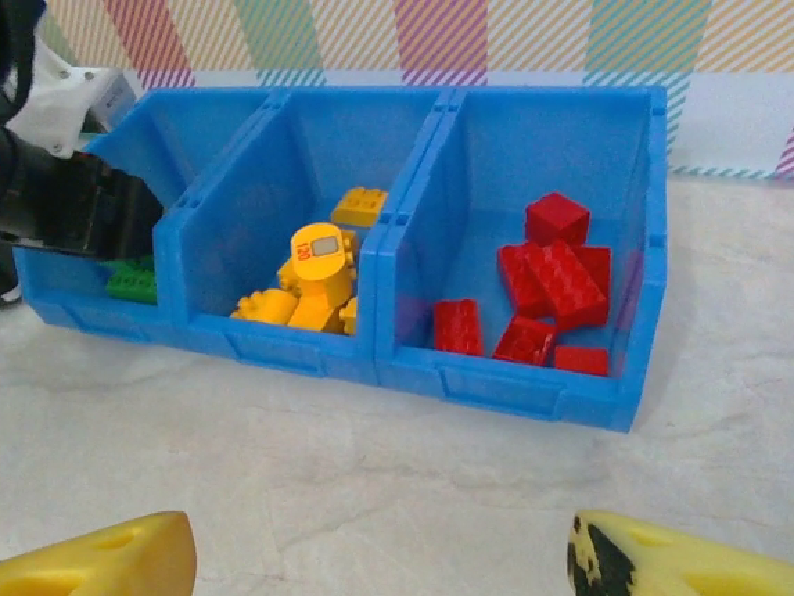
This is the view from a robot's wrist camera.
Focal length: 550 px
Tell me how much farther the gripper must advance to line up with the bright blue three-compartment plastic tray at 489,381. 20.8 cm
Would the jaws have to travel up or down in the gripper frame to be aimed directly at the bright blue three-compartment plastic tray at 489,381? down
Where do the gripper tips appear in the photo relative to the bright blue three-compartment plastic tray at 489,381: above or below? below
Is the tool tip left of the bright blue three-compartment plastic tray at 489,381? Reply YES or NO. YES
